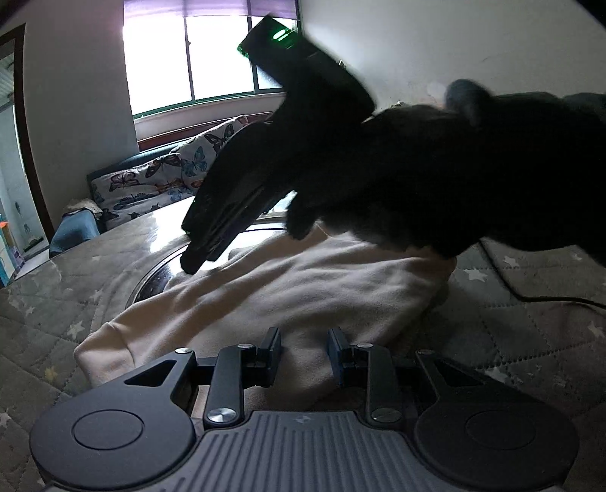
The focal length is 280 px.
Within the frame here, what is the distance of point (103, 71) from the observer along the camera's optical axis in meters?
1.16

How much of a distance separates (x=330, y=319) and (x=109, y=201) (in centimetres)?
170.8

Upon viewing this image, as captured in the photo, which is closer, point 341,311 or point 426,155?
point 426,155

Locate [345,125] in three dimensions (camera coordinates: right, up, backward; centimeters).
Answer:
(2.1, 7.2, -13.0)

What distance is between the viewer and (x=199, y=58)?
6.788 ft

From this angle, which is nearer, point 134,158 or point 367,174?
point 367,174

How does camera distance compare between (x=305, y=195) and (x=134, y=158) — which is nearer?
(x=305, y=195)

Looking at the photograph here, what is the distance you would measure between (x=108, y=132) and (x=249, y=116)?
49.32 inches

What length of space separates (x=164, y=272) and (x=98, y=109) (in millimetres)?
1881

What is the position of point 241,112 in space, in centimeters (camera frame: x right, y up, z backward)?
(-63.2, 153.3, -244.7)

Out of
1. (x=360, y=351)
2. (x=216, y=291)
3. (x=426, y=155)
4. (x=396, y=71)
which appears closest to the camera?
(x=360, y=351)

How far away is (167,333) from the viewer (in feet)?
0.59

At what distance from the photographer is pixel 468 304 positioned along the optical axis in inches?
8.07

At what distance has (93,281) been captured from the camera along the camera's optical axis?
0.945ft

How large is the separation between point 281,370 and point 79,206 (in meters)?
1.68

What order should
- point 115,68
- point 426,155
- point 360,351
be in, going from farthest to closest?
point 115,68 → point 426,155 → point 360,351

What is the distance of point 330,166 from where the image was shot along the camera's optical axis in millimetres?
143

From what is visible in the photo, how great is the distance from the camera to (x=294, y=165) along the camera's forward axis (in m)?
0.15

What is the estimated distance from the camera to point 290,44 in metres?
0.11

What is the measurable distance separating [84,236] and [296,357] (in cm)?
120.3

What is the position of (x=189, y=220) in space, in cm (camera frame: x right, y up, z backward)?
(-6.9, 2.8, -15.7)

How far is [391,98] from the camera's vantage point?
7.076ft

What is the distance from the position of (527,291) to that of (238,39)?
3.24m
